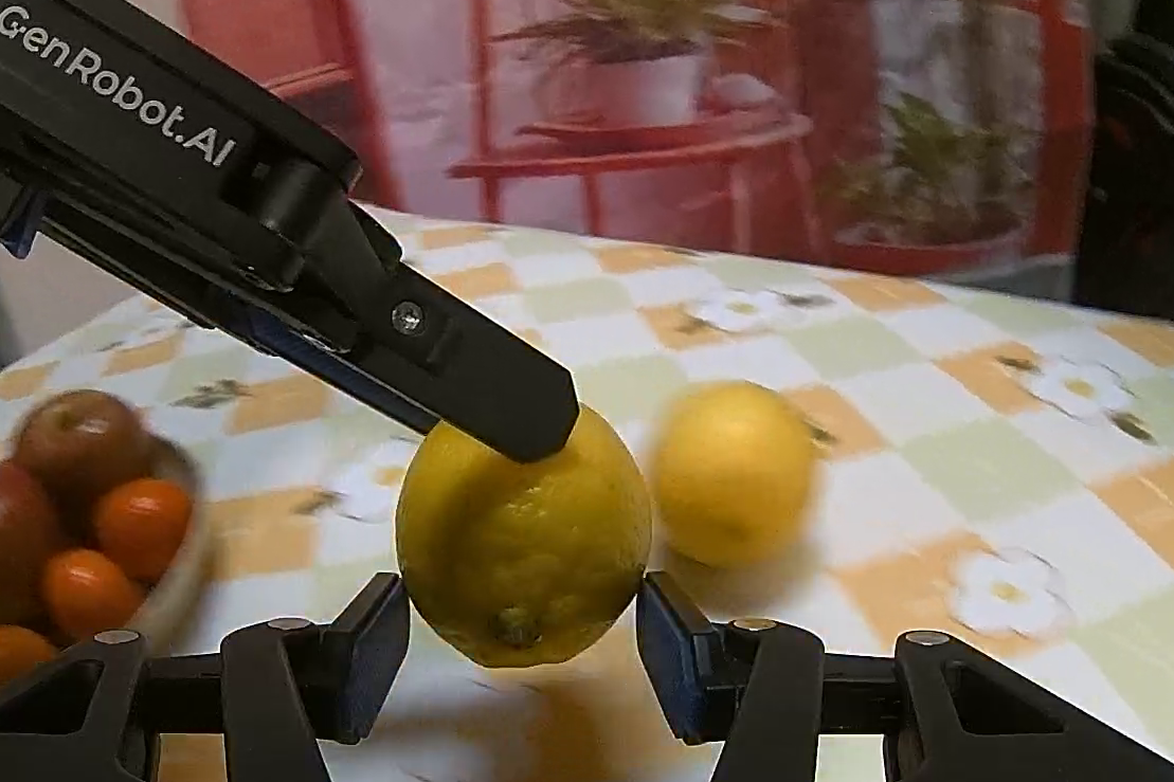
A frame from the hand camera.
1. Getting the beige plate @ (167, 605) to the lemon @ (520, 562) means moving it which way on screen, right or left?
right
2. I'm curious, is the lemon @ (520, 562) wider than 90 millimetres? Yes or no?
No
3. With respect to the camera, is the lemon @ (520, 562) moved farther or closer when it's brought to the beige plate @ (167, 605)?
farther
